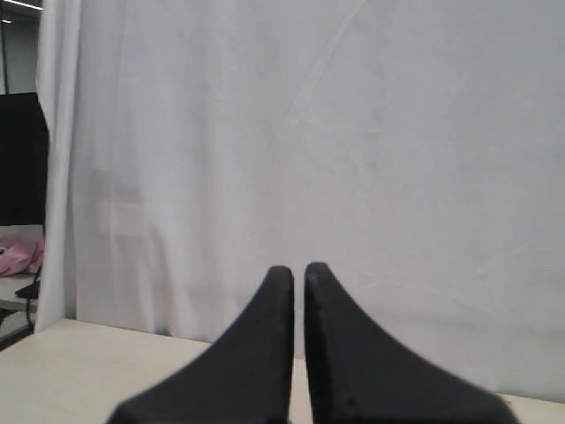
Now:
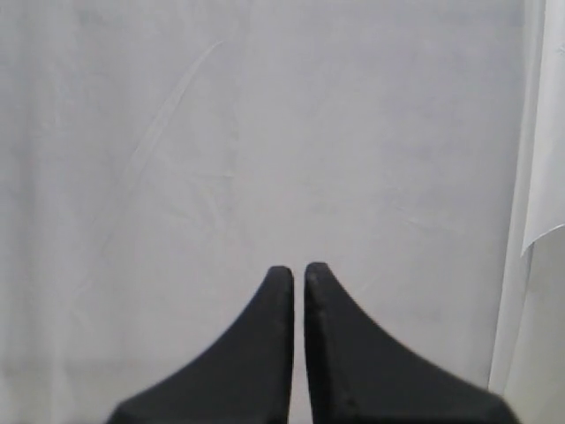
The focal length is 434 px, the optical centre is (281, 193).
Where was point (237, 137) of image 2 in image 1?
[383, 94]
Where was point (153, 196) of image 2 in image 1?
[303, 153]
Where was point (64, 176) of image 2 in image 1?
[229, 134]
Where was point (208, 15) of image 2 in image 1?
out of view
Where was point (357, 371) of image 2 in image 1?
on the gripper
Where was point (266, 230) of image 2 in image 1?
[411, 188]
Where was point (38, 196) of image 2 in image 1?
[210, 152]
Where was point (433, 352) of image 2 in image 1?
out of view
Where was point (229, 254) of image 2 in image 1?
[372, 209]
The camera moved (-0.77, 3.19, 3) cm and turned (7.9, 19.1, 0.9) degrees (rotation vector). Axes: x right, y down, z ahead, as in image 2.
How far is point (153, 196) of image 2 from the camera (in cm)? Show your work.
Same point in image 1: (303, 153)
Lens distortion: small
Corrected for the turn = (303, 153) rotated by (-7.9, -19.1, -0.9) degrees = (155, 214)
Parallax in y = 214 - 196 = 18 px
Pixels from centre = 214 - 193 = 21 px
Depth = (focal length * move down - pixels from centre * move ahead) / parallax = (434 * 3.19 - 21 * 3) / 18 = (1384.46 - 63) / 18 = 1321.46 / 18 = 73.4 cm
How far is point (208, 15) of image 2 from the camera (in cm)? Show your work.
Same point in image 1: out of view, so can't triangulate
Estimated depth ≈ 71.4 cm
